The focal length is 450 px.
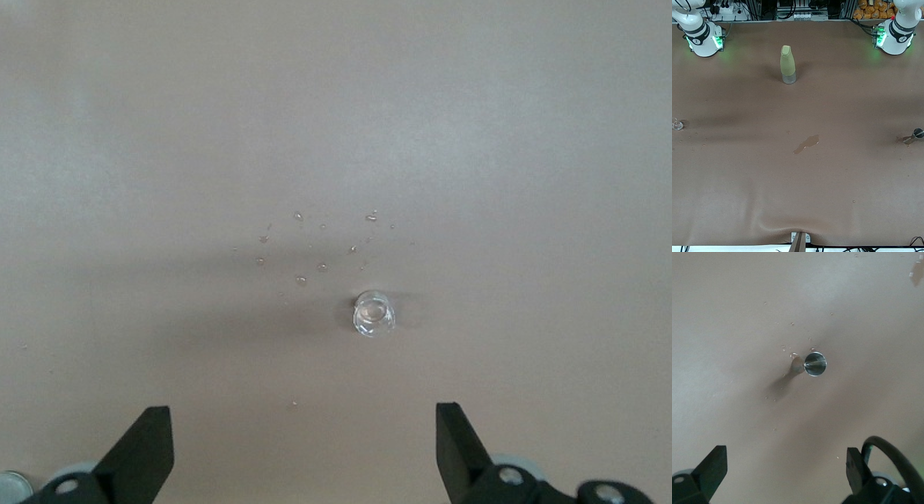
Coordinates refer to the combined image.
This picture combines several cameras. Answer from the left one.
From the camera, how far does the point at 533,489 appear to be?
0.101 m

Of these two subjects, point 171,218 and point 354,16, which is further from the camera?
point 171,218

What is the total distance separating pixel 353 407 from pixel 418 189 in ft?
1.037

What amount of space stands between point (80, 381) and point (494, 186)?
0.643m

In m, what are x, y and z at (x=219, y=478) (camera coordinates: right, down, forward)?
(-0.171, 0.332, 0.658)

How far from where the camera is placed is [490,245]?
59.5 centimetres

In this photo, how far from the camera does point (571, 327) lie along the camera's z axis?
0.605 m

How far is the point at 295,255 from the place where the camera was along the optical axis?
0.608m

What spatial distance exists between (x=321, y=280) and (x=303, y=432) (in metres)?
0.225

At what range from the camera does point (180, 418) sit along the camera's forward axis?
64.8 centimetres

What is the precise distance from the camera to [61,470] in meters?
0.669

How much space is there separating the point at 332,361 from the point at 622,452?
0.427m

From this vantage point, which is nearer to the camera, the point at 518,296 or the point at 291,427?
the point at 518,296

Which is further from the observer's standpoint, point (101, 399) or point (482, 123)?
point (101, 399)

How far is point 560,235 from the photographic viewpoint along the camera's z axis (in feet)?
1.933

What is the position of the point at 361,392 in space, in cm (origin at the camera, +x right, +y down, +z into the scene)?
(3.7, 19.8, 63.1)

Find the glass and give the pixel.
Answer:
[373,313]

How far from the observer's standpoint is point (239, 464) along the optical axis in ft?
2.146
